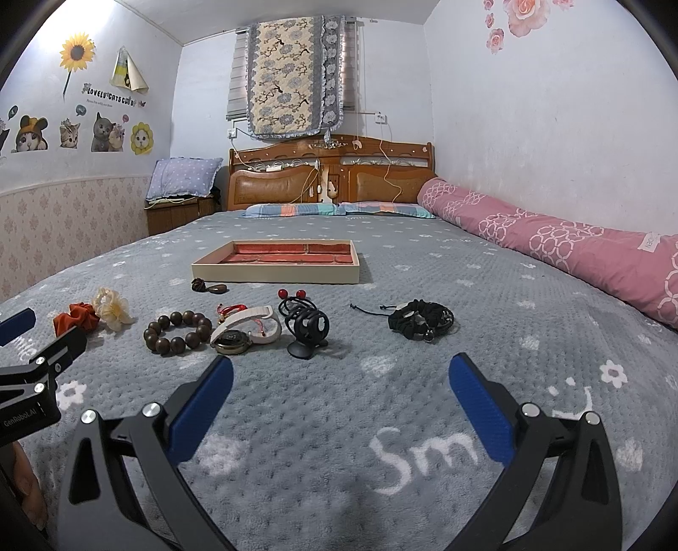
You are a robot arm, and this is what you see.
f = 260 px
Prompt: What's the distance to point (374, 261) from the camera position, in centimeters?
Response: 62.0 cm

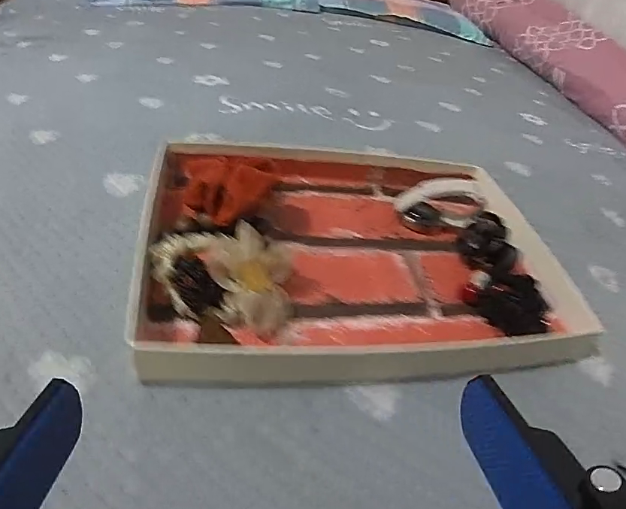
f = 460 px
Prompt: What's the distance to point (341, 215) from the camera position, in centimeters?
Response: 41.5 cm

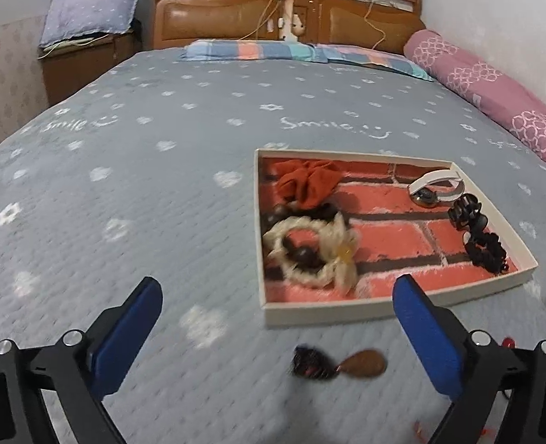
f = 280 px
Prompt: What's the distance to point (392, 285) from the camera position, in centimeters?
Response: 25.5 cm

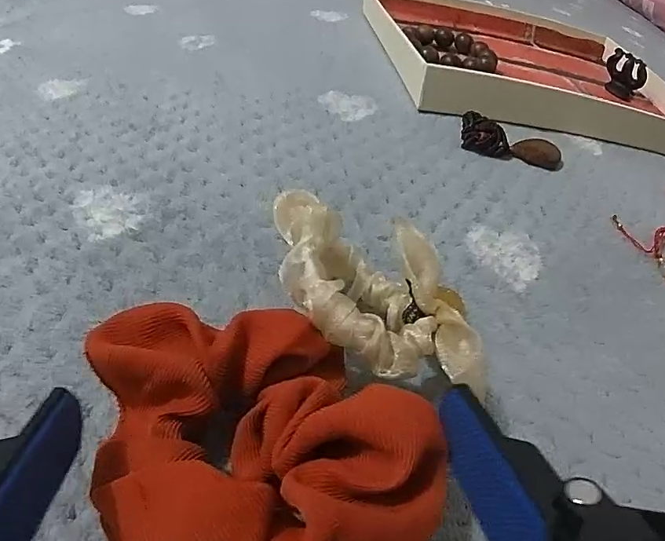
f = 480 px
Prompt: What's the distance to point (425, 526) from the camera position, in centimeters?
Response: 9.7 cm

